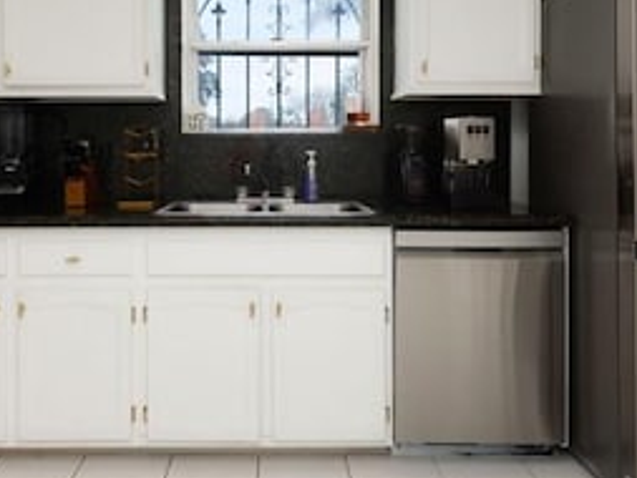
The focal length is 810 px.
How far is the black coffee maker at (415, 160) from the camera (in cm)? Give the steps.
Edges: (409, 124), (417, 207)
Real size ~ 34.4 cm
Size in the image = sqrt((417 - 409)**2 + (207 - 124)**2) = 83 px
Distance = focal length * real size / size in the image = 810 * 34.4 / 83 = 335.7 cm
